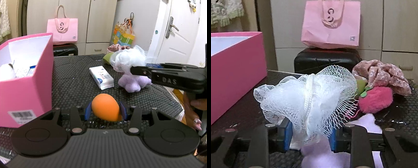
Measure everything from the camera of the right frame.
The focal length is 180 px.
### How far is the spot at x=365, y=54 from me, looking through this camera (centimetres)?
111.3 centimetres

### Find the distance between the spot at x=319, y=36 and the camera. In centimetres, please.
97.2 centimetres

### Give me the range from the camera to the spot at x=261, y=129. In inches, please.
3.9 inches

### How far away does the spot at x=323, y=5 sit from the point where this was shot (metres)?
0.964 metres

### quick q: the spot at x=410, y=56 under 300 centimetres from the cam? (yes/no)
yes

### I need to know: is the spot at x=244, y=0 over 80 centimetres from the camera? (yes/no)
yes

